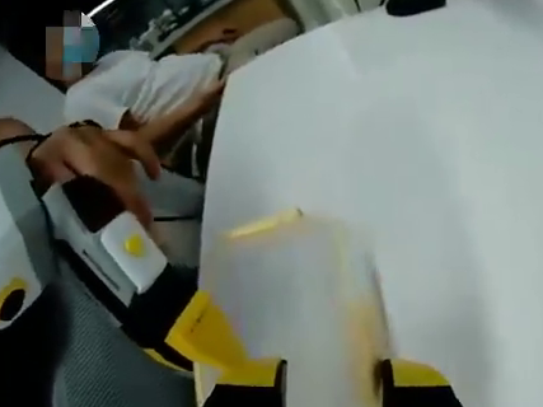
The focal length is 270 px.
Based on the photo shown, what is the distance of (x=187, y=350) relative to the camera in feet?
0.321

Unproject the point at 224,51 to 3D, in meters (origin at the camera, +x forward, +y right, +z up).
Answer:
(0.863, -0.195, 0.554)

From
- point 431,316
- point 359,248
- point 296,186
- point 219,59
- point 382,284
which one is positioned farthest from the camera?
point 219,59

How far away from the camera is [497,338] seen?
0.108 m

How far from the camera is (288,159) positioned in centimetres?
28.0

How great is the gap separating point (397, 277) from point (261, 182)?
0.171 metres

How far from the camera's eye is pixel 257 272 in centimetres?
24.0

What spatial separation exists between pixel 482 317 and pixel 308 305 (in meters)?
0.131

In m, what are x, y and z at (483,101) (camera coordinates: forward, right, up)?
(0.182, 0.189, 0.107)

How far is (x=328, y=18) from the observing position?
1.673 meters

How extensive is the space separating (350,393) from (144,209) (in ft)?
0.583

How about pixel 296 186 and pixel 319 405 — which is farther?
pixel 296 186

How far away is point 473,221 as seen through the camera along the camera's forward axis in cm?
15.0

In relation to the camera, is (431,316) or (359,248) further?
(359,248)

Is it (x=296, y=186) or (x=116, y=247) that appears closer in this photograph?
(x=116, y=247)

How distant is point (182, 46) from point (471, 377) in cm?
205.8

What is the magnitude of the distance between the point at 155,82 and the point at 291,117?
64.2 cm

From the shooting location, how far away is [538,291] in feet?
0.335

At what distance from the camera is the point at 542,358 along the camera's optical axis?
0.081 metres

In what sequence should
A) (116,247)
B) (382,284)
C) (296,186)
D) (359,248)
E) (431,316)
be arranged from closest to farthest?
(116,247) → (431,316) → (382,284) → (359,248) → (296,186)

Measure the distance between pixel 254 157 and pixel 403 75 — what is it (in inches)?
7.57

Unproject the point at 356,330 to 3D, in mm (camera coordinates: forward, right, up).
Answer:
(168, 58, -89)

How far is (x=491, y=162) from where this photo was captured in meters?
0.158
